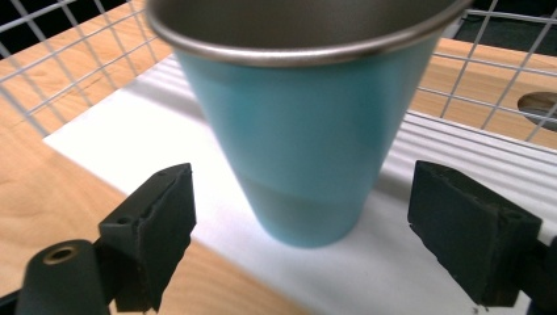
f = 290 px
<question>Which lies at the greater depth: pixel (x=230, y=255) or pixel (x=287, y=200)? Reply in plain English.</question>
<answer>Pixel (x=230, y=255), I'd say.</answer>
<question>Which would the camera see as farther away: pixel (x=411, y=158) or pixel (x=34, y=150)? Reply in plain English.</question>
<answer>Farther: pixel (x=34, y=150)</answer>
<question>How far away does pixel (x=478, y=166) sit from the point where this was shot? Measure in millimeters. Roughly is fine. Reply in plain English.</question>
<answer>Maybe 194 mm.</answer>
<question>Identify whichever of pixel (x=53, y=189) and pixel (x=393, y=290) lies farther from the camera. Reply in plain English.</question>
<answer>Pixel (x=53, y=189) lies farther out.</answer>
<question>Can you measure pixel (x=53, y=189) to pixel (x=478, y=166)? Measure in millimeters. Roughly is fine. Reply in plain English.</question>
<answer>~304 mm</answer>
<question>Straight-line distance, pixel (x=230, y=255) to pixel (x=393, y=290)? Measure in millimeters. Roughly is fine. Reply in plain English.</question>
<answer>Close to 89 mm.</answer>
